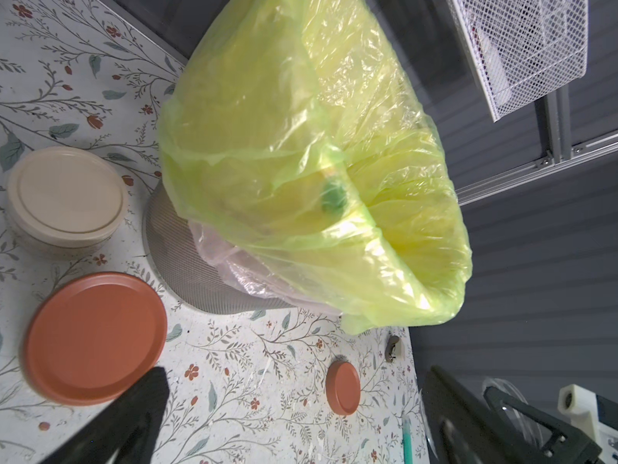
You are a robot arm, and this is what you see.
The additional distance from the camera to point <56, 118>, beyond point <323, 280>, is 13 cm.
Checking point <390, 438> against point <577, 161>, the farther from the camera turns out to be point <577, 161>.
Measured from the camera, point <576, 276> is 62 cm away.
Measured point to point, point <323, 280> and point <577, 161> are 86 cm apart.
The range from the camera to point <561, 172> is 70 cm.
The scene depth at point <443, 401> is 8 cm.
The direct distance between point <56, 118> and point <561, 172> works out to 102 cm.
